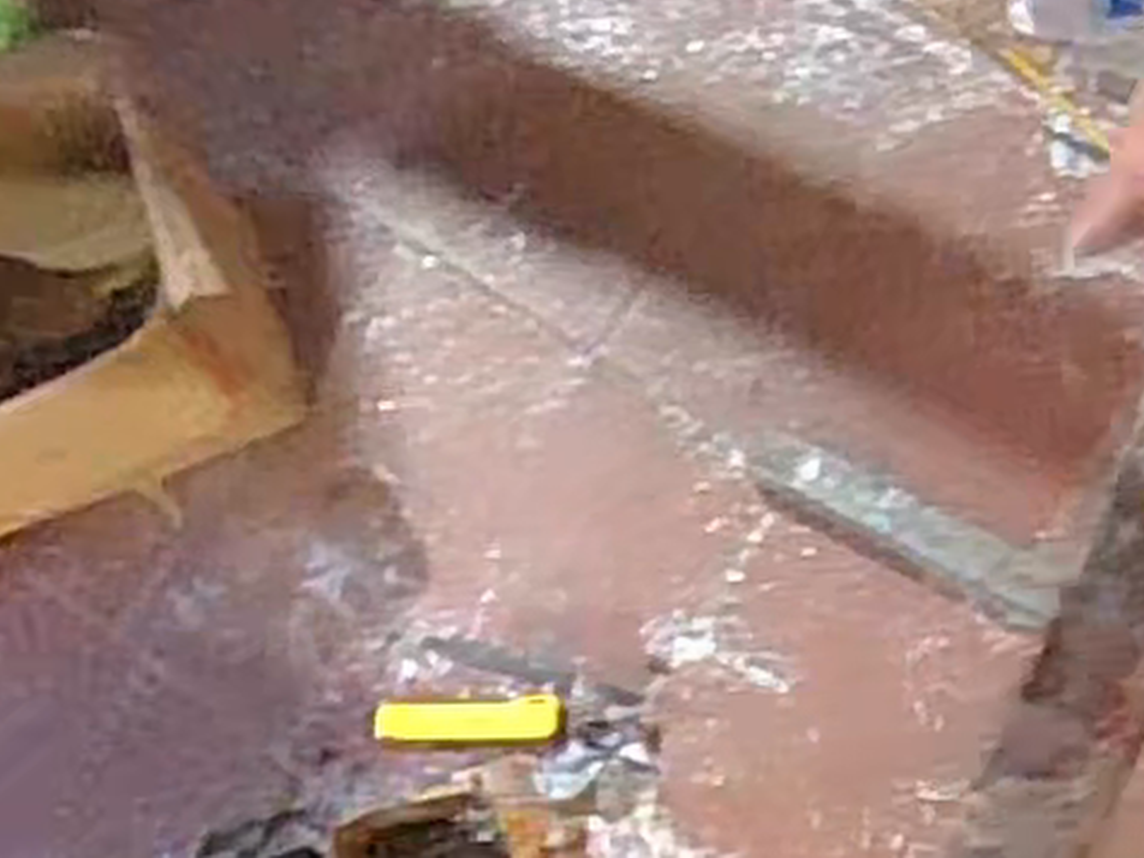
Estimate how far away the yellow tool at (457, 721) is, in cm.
132.4
